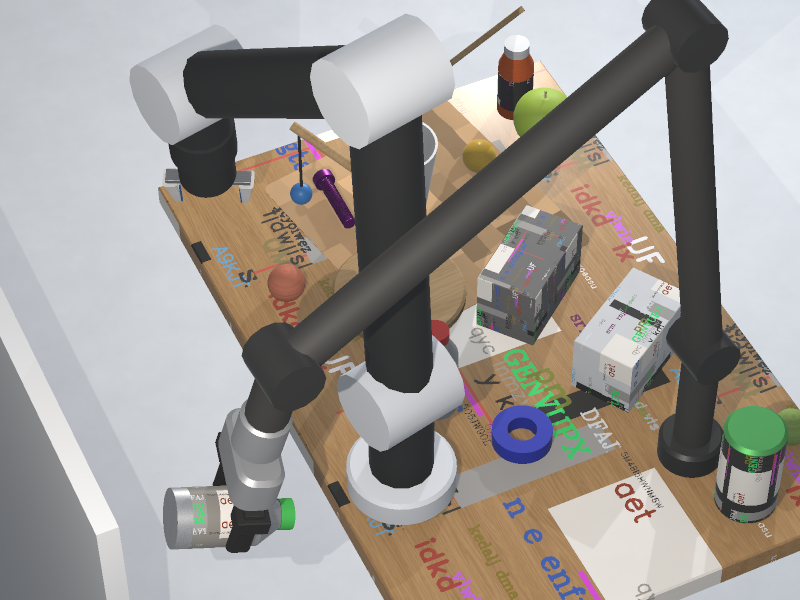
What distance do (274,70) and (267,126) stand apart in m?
1.706

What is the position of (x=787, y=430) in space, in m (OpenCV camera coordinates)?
(0.396, 0.133, 2.578)

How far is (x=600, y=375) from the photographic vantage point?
2731mm

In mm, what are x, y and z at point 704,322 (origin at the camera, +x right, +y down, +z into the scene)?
(303, 22, 2511)

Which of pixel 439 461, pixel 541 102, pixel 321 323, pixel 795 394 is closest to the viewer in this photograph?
pixel 321 323

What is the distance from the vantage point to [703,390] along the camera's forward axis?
102.27 inches

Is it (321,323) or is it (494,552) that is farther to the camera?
(494,552)

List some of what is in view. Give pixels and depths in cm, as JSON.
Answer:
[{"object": "box", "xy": [626, 340], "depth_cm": 271.7}]

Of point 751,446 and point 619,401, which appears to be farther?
point 619,401

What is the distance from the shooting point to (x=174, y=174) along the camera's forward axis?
2698 millimetres

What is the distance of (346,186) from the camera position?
2.977m

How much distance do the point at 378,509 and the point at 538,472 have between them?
0.184 m

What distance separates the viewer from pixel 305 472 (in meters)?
3.596

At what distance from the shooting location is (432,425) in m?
2.598

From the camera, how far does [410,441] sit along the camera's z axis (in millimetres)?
2580

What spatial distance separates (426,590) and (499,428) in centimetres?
21.4

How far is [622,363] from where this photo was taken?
269.6cm

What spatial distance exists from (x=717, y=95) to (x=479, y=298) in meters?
1.415
